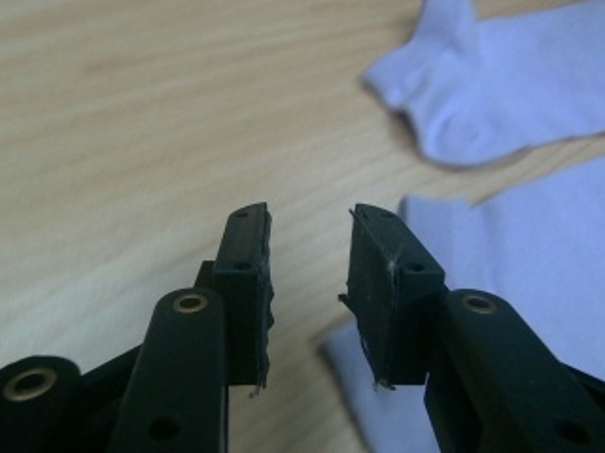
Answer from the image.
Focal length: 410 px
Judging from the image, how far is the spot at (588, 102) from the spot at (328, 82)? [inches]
4.9 inches

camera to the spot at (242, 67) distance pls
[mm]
187 millimeters

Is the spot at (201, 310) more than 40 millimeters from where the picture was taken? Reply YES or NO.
YES

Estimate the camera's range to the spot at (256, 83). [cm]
18.2 centimeters

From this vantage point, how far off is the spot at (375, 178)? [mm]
165 millimeters

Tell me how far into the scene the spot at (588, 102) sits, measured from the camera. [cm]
20.3 centimeters

